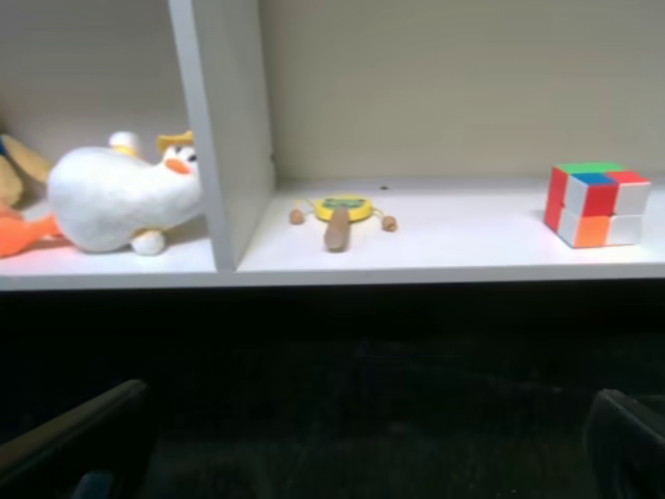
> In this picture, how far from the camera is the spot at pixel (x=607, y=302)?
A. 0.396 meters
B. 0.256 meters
A
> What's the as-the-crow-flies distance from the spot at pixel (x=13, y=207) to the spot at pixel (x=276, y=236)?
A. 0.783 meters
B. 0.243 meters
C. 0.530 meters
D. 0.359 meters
B
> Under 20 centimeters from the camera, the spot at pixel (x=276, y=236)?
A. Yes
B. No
B
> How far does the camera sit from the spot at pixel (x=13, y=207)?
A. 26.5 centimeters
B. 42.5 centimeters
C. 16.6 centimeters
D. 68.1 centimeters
B
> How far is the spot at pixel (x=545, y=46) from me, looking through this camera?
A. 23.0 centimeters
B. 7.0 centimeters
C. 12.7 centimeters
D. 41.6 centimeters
D
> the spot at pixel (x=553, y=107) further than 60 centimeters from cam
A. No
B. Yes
A
